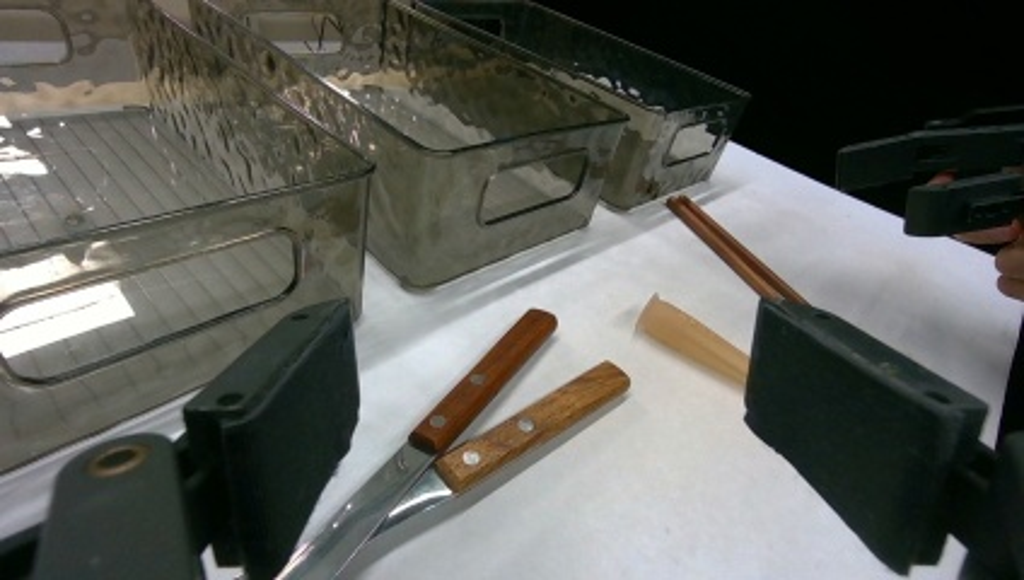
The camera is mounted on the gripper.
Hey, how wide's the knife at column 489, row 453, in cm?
~1.4 centimetres.

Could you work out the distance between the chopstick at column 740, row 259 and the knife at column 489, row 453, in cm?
~24.8 centimetres.

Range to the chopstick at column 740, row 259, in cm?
~35.4 centimetres.

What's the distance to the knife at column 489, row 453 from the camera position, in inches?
~7.2 inches.

